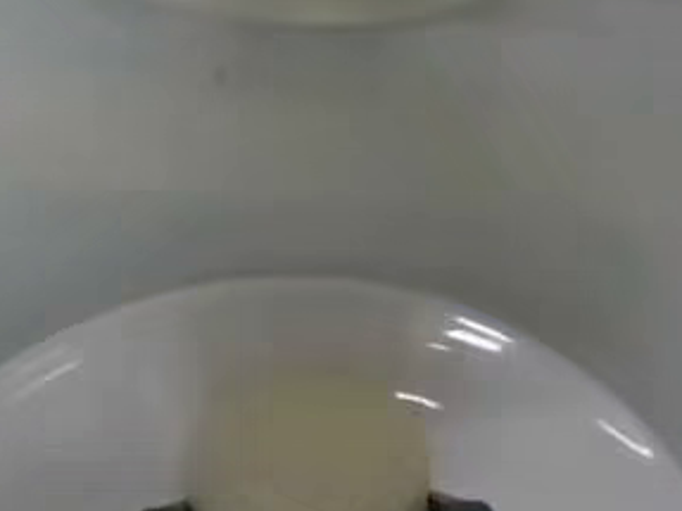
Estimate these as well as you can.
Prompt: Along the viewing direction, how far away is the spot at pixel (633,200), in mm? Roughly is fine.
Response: 288 millimetres

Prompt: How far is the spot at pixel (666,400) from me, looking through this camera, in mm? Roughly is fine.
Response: 281 millimetres

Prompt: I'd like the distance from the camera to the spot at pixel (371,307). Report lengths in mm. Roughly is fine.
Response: 232 millimetres

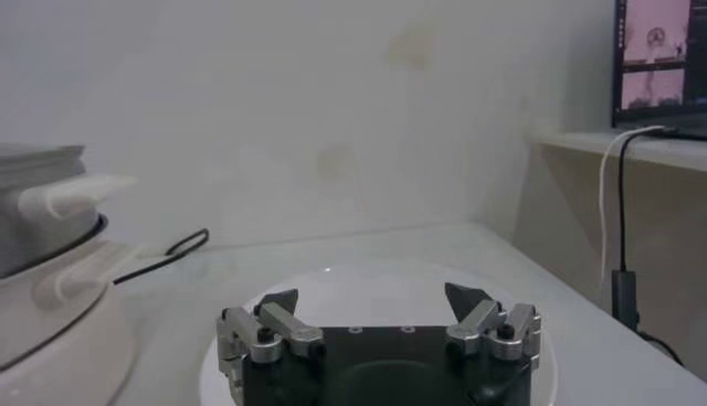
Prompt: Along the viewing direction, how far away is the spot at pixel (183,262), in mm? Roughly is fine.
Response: 630 millimetres

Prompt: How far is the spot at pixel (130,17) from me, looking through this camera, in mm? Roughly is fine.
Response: 549 millimetres

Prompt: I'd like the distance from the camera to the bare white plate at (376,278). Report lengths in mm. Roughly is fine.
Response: 476 millimetres

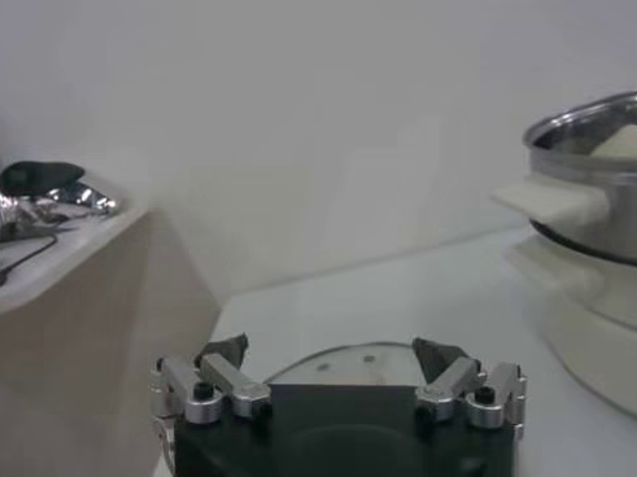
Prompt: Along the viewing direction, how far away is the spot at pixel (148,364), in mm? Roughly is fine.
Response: 825 millimetres

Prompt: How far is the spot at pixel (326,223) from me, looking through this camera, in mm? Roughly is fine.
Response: 718 millimetres

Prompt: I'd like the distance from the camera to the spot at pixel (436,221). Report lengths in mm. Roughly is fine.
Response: 712 millimetres

